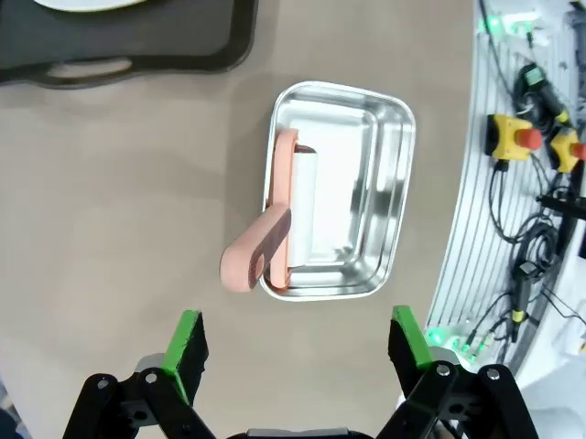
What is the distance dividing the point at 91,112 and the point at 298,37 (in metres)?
0.203

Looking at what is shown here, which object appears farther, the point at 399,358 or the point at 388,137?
the point at 388,137

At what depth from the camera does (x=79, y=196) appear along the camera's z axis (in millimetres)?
267

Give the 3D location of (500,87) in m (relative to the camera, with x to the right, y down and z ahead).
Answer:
(0.398, -0.263, 0.510)

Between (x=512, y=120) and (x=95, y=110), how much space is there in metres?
0.607

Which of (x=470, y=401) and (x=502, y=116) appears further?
(x=502, y=116)

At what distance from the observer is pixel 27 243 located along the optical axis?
0.862 ft

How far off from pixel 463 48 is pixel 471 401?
37.8 cm

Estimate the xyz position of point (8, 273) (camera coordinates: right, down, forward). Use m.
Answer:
(-0.308, 0.053, 0.263)

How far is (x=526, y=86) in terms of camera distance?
49.6cm

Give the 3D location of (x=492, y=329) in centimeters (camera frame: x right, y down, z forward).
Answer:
(43.1, 22.7, 60.4)

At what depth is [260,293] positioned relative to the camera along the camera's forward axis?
0.342m

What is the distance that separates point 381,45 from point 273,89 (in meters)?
0.123

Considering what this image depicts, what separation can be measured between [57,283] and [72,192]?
101 millimetres

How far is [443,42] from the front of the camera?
309mm

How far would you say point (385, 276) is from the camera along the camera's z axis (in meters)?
0.304

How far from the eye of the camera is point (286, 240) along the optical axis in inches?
10.61

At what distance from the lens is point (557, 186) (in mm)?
616

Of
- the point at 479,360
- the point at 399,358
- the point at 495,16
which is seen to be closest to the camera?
the point at 399,358

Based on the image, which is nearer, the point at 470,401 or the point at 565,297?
the point at 470,401

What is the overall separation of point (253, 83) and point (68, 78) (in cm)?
16.3

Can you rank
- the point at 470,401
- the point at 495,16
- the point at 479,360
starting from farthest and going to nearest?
the point at 479,360
the point at 495,16
the point at 470,401

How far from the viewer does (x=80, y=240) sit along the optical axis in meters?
0.278
